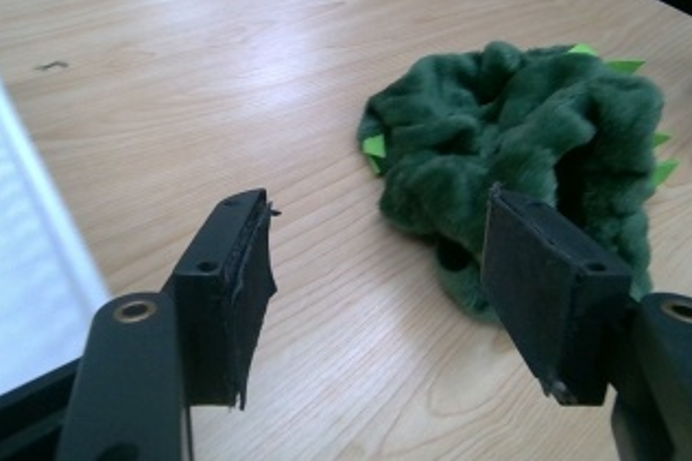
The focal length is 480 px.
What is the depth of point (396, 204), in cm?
23.7
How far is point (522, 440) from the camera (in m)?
0.19
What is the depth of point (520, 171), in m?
0.19
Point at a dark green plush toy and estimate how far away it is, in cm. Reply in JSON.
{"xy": [533, 119], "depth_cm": 19.7}
